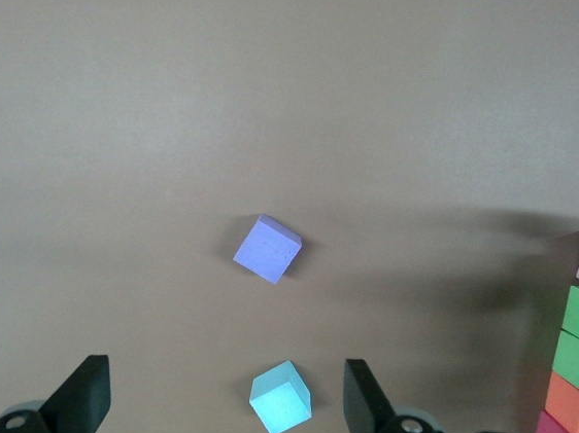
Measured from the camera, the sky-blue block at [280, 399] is 52.0 cm away.
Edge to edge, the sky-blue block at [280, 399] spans 7.7 cm.
